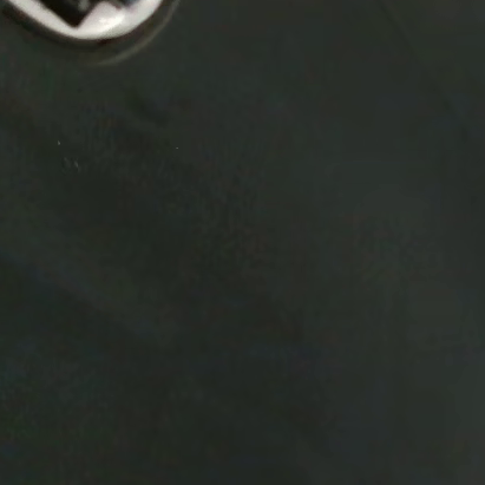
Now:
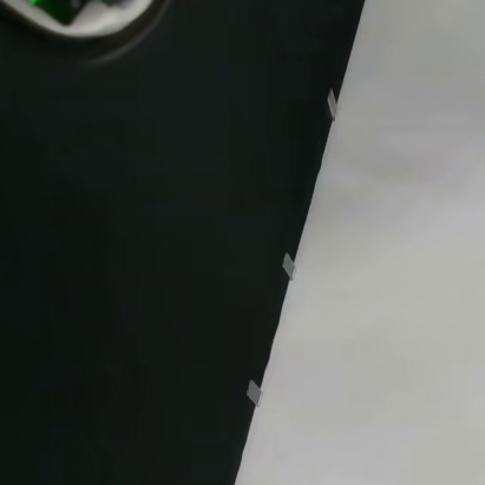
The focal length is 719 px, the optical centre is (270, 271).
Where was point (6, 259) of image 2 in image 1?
[211, 381]
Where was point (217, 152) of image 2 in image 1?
[417, 247]
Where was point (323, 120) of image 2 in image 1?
out of view
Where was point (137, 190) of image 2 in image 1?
[337, 295]
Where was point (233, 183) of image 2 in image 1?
[442, 277]
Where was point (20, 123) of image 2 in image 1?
[204, 241]
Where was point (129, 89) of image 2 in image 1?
[308, 194]
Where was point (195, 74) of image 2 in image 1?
[375, 171]
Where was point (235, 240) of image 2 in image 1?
[460, 338]
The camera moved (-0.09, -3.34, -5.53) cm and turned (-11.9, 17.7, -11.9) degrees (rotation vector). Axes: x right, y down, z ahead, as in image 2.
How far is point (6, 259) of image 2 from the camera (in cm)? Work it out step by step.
In image 1: (211, 381)
Lens distortion: small
Corrected for the turn = (211, 381) rotated by (11.9, -17.7, 11.9) degrees = (-31, 193)
Parallax in y = 193 - 259 = -66 px
Pixels from centre = 193 - 271 = -78 px
Depth = (focal length * move down - pixels from centre * move ahead) / parallax = (719 * (-3.34) - (-78) * (-5.53)) / (-66) = (-2401.46 - 431.34) / (-66) = -2832.8 / (-66) = 42.9 cm
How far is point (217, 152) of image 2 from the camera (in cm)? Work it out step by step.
In image 1: (417, 247)
Lens distortion: small
Corrected for the turn = (417, 247) rotated by (11.9, -17.7, 11.9) degrees = (212, 104)
Parallax in y = 104 - 152 = -48 px
Pixels from centre = 104 - 271 = -167 px
Depth = (focal length * move down - pixels from centre * move ahead) / parallax = (719 * (-3.34) - (-167) * (-5.53)) / (-48) = (-2401.46 - 923.51) / (-48) = -3324.97 / (-48) = 69.3 cm
